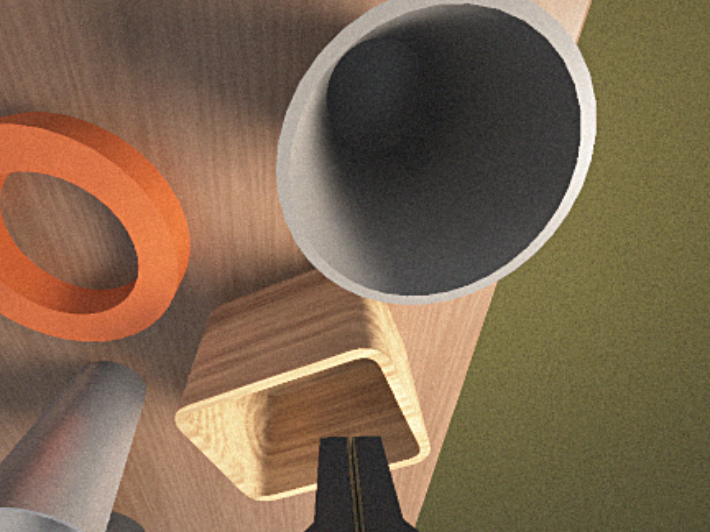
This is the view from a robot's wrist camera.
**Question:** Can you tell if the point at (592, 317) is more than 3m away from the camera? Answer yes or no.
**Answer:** no

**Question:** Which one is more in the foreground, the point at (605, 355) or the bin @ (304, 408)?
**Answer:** bin @ (304, 408)

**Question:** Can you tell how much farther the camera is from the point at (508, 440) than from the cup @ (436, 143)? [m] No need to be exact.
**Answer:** 1.4

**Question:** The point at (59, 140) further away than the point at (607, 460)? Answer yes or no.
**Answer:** no

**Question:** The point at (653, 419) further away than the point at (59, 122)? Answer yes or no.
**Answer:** yes

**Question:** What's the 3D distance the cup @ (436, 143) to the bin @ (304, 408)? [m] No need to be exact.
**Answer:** 0.2

